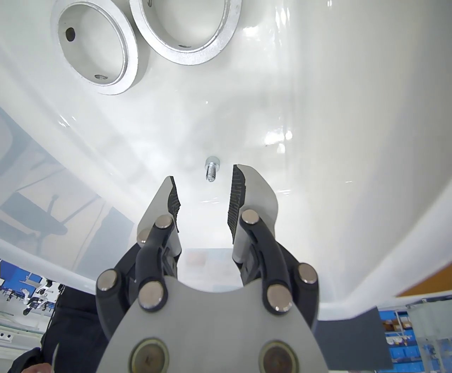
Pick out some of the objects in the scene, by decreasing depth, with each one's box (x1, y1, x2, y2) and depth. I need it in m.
silver metal screw: [205, 156, 220, 182], 0.147 m
silver metal ring: [51, 0, 139, 95], 0.103 m
silver metal screw: [155, 214, 172, 229], 0.086 m
silver metal ring: [129, 0, 242, 65], 0.075 m
silver metal screw: [298, 263, 318, 284], 0.068 m
silver metal screw: [97, 269, 118, 291], 0.066 m
silver metal screw: [267, 284, 293, 313], 0.055 m
silver metal screw: [138, 281, 164, 309], 0.055 m

